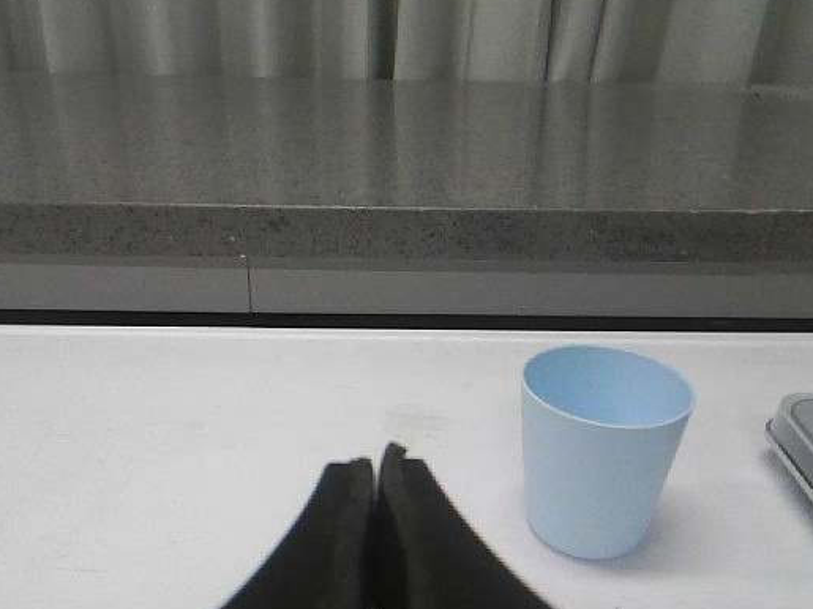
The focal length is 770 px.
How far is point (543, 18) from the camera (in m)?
1.092
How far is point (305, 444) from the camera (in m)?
0.451
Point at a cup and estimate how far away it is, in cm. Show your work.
Pixel: (605, 407)
Opposite edges: (607, 347), (607, 557)
Size in pixels = 557 − 347 = 210 px
Actual size ≈ 10.0 cm
Distance = focal length × actual size ÷ size in pixels = 770 × 10.0 ÷ 210 = 36.7 cm
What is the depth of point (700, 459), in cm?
44.3
